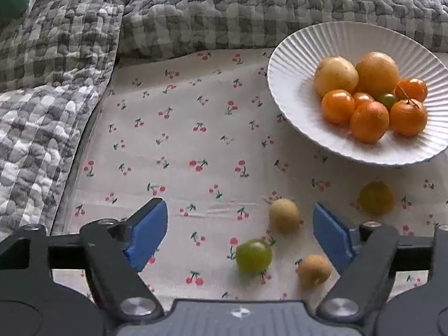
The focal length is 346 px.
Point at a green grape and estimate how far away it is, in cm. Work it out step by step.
Location: (253, 256)
Edge pixels: (235, 261), (272, 252)
Span in the image = √((272 − 235)² + (261 − 252)²) = 38 px
Physical span ≈ 2.9 cm
Distance from the camera = focal length × physical span / span in the image = 346 × 2.9 / 38 = 26.4 cm
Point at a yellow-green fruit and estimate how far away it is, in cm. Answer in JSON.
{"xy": [375, 197], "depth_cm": 27.5}
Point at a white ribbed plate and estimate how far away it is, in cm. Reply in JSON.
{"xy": [292, 70], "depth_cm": 36.1}
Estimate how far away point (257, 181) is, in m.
0.312
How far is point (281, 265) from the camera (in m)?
0.261
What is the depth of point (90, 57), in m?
0.372
